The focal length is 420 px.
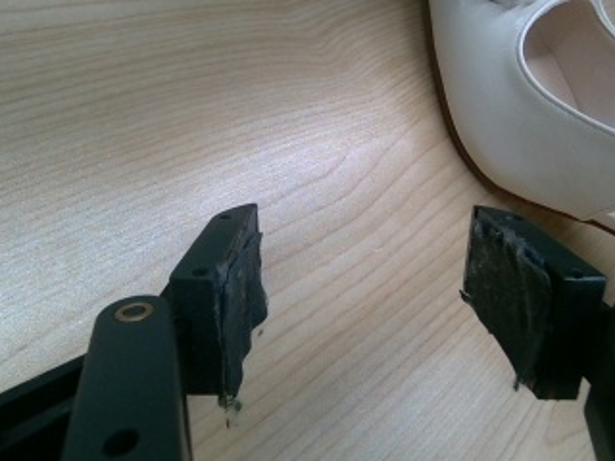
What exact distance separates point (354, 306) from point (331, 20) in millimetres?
116

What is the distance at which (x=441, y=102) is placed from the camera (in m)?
0.179

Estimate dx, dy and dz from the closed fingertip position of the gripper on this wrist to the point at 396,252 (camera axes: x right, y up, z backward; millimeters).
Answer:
(18, -6, -39)

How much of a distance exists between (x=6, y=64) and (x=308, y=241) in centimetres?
10.3

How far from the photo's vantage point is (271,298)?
130mm

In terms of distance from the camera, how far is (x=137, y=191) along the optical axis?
0.126 metres

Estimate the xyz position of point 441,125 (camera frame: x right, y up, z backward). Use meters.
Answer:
(0.057, 0.045, -0.175)

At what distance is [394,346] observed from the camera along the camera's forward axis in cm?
14.0

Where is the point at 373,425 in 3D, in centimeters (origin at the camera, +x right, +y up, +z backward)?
(2.1, -6.1, -13.0)

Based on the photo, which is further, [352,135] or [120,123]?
[352,135]

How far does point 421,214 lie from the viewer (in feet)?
0.522

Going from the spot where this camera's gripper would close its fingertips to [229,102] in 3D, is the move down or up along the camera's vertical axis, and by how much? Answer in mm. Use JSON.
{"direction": "up", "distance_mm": 46}

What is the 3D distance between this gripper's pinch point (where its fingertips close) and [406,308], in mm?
47

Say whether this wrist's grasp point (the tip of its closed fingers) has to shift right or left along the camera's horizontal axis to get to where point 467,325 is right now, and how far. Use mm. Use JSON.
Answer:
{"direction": "right", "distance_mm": 46}

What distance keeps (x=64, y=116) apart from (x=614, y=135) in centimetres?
16.8

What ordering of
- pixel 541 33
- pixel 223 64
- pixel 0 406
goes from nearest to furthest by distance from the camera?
pixel 0 406
pixel 223 64
pixel 541 33

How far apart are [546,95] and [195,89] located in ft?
0.394

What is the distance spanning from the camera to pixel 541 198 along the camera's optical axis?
0.505 ft

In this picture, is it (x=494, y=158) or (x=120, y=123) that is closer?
(x=120, y=123)

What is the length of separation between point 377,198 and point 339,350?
0.057m

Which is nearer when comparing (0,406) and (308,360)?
(0,406)

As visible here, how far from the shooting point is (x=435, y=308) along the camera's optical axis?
149 mm

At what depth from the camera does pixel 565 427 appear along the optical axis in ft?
0.508

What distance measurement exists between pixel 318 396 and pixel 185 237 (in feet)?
0.206

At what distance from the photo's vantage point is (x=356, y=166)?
15.5 cm

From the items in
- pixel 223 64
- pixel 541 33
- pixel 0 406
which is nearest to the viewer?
pixel 0 406

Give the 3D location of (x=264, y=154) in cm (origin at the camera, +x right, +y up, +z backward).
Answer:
(-1.5, 2.6, -14.3)
